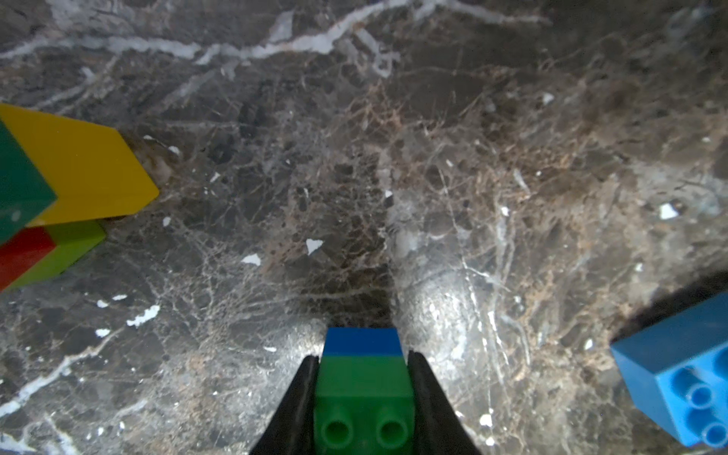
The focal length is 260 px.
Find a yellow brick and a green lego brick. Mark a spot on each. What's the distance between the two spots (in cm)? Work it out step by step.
Yellow brick: at (82, 157), depth: about 8.8 cm
Green lego brick: at (365, 395), depth: about 7.2 cm
Gap in the image plane: about 11.9 cm
Depth gap = 8.8 - 7.2 = 1.6 cm
Straight-line distance = sqrt(gap in the image plane^2 + depth gap^2) = sqrt(11.9^2 + 1.6^2) = 12.0 cm
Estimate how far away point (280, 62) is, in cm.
10.4
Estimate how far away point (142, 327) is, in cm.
12.0
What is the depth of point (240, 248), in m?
0.11
